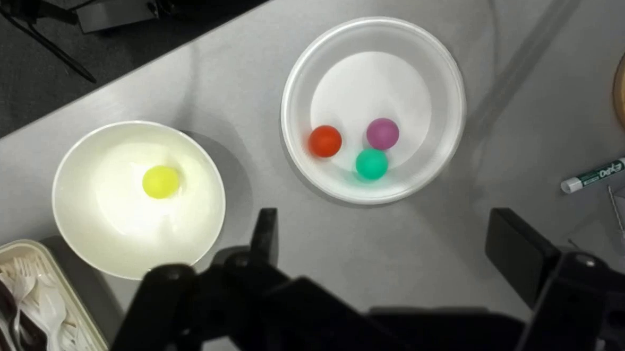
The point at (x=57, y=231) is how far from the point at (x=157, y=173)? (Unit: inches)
6.6 inches.

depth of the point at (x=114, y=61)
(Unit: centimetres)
119.8 centimetres.

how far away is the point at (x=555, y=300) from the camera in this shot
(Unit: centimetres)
9.2 centimetres.

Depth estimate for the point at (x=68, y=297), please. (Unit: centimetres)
46.0 centimetres.

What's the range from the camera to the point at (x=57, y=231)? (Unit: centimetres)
48.6 centimetres.

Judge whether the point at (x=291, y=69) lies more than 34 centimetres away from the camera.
Yep.

